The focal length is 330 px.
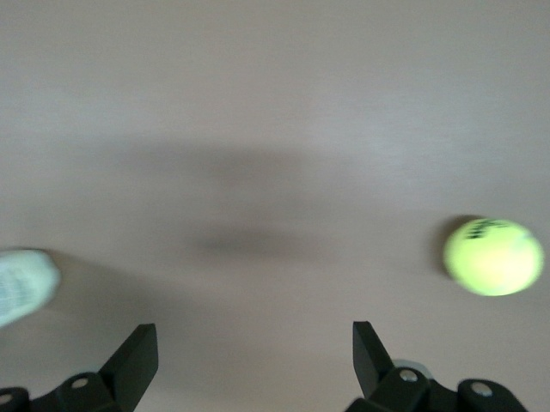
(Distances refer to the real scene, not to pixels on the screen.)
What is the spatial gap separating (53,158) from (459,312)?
0.460 metres

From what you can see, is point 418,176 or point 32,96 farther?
point 32,96

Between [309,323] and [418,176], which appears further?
[309,323]

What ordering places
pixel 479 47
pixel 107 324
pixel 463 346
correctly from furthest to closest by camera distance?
pixel 107 324 → pixel 463 346 → pixel 479 47

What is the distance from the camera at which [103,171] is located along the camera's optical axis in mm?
357

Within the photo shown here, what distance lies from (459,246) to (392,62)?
0.584 feet

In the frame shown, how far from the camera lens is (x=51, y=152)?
0.361 metres

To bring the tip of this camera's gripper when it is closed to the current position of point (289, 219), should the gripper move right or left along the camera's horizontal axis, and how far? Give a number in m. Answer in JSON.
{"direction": "right", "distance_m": 0.023}

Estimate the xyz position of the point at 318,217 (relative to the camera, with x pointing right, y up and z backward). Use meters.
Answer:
(0.042, -0.010, -0.336)

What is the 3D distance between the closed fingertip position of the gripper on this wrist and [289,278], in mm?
188

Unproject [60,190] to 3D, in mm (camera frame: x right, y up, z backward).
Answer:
(-241, 19, -367)

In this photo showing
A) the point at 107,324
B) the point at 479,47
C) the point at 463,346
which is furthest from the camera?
the point at 107,324

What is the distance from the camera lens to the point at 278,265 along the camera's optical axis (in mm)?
349

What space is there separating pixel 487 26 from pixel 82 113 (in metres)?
0.402

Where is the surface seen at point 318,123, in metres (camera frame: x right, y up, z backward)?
(0.040, 0.082, -0.322)

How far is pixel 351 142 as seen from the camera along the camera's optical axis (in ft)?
1.053

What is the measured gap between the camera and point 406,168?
31.8 cm

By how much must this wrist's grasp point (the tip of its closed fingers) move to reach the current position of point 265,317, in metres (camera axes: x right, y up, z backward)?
(-0.001, -0.059, -0.196)

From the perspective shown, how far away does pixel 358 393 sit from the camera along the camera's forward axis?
0.360 metres

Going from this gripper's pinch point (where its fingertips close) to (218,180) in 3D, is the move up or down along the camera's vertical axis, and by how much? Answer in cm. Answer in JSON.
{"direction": "up", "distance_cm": 8.7}

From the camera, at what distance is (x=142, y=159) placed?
350mm

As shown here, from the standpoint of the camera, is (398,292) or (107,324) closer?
(398,292)

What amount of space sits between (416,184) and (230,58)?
0.713 feet

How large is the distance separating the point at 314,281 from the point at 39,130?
1.117ft

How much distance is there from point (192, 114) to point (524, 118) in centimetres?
31.3

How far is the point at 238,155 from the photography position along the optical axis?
33.7 cm

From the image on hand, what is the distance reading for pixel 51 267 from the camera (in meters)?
0.379
